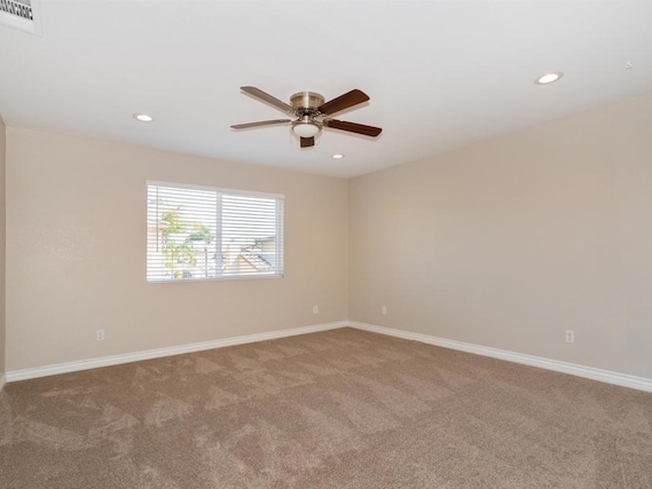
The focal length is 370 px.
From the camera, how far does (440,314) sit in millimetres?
4794

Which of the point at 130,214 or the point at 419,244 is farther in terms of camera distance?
the point at 419,244

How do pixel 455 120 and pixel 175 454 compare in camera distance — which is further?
pixel 455 120

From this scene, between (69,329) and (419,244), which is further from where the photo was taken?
(419,244)

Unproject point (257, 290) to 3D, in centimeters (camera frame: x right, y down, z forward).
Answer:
(-98, 65, 523)

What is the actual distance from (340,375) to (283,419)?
1.09 metres

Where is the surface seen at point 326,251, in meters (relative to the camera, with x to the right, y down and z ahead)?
(0.00, 0.11, 5.96)

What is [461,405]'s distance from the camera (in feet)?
9.47

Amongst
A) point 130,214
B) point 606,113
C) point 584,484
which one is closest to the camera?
point 584,484

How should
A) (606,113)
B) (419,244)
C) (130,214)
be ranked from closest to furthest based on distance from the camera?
(606,113), (130,214), (419,244)

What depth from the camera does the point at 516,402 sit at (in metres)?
2.93

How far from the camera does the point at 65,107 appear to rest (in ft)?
10.4

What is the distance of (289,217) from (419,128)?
246 centimetres

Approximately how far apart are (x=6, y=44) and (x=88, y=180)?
1.95 m

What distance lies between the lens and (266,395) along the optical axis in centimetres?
314

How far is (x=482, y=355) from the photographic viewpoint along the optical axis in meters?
4.29

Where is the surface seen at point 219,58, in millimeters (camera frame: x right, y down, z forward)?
(-706, -1229, 2437)

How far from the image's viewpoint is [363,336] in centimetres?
540

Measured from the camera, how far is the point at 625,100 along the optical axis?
10.5ft

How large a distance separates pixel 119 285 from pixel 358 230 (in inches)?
138

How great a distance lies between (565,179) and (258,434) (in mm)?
3601

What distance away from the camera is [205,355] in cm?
442

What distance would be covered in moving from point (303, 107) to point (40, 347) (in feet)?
11.7
